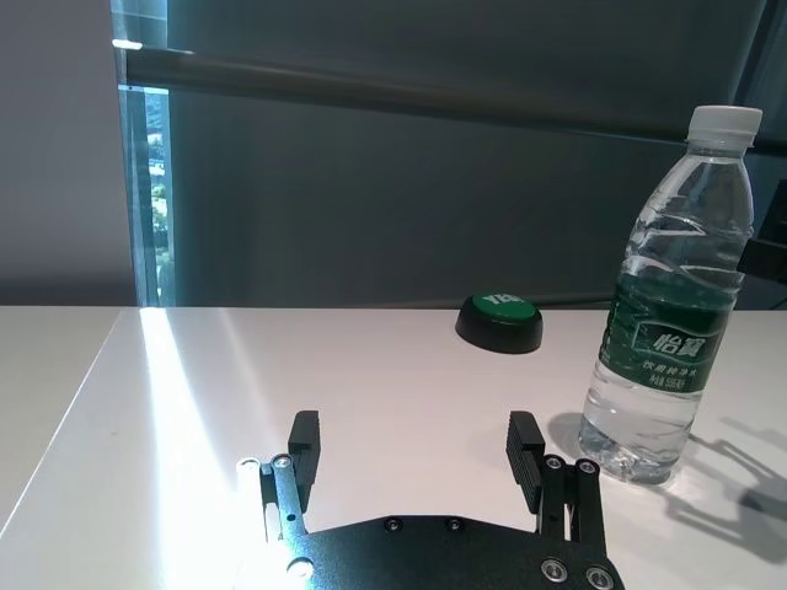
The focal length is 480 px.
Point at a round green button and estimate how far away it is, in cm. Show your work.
Position in the image: (499, 320)
Edges: (458, 319), (543, 327)
Size in the image = √((543 − 458)² + (327 − 319)²) = 85 px
Real size ≈ 8.3 cm
Depth = focal length × real size ÷ size in the image = 480 × 8.3 ÷ 85 = 46.9 cm
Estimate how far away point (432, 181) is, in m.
1.046
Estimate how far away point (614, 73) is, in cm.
112.3
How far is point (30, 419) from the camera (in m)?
0.311
